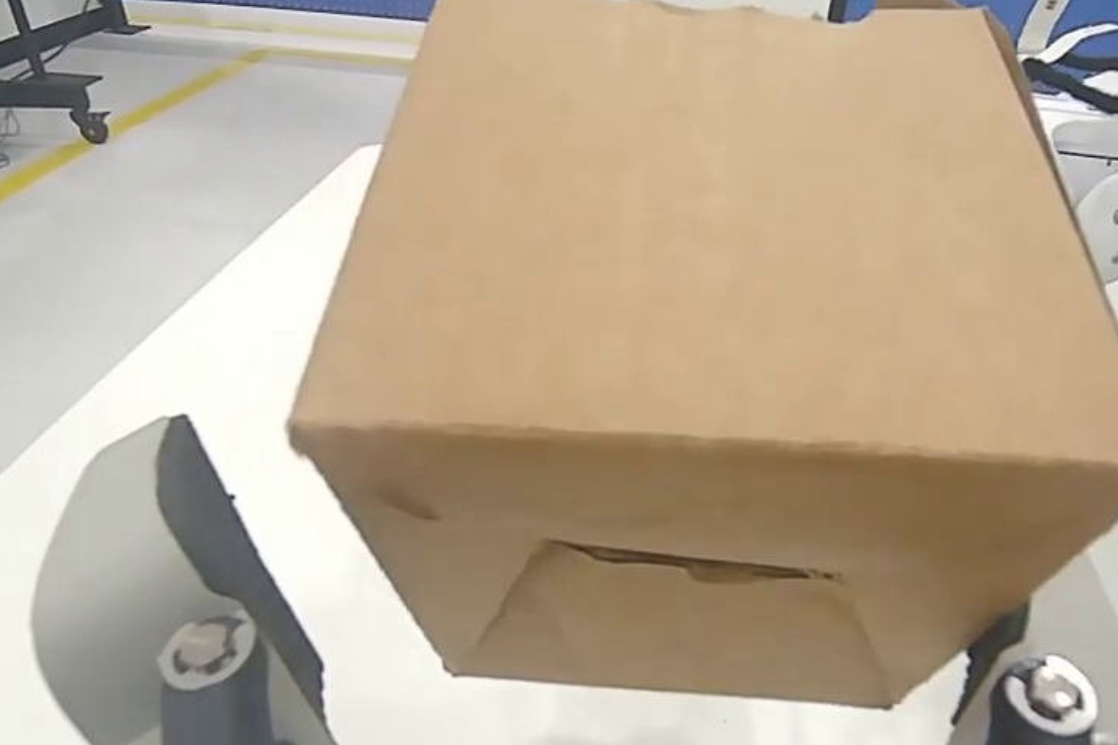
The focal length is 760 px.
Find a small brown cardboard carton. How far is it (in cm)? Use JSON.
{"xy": [720, 348], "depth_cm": 7.5}
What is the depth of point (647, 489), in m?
0.076
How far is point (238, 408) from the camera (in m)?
0.420
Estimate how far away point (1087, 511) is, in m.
0.074
